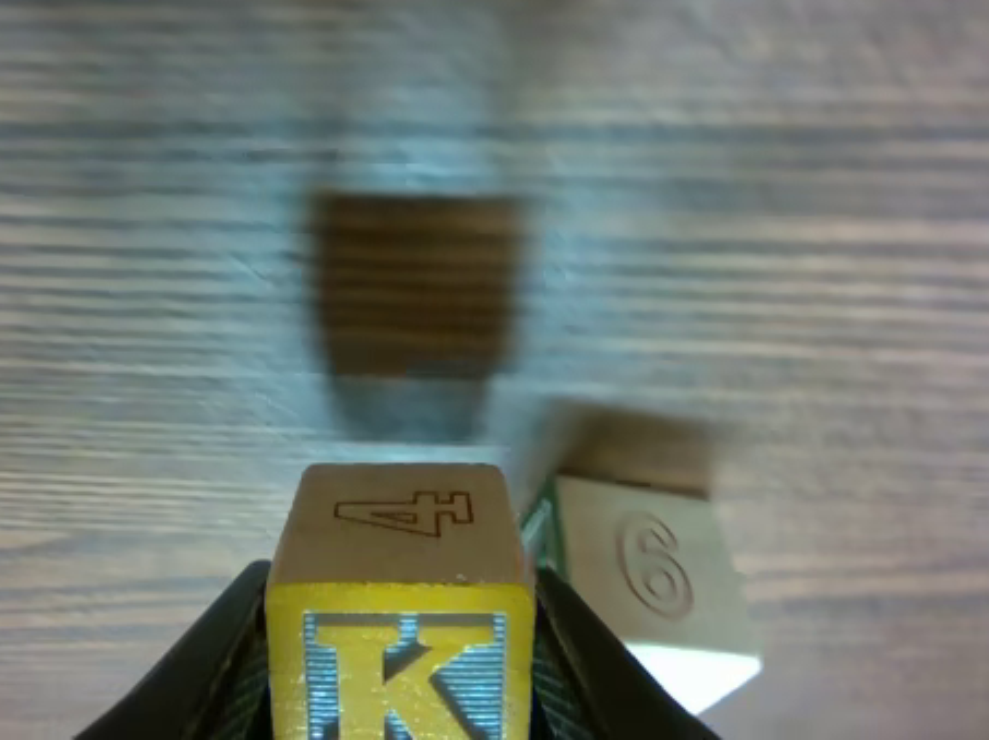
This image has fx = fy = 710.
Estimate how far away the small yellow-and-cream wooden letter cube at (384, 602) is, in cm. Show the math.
Actual size ≈ 2.9 cm
Opposite edges: (267, 602), (531, 602)
Apparent size = 531 - 267 = 264 px
Depth = focal length · actual size / apparent size = 710 · 2.9 / 264 = 7.8 cm
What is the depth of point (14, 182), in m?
0.087
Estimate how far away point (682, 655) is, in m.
0.105
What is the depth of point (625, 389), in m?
0.109
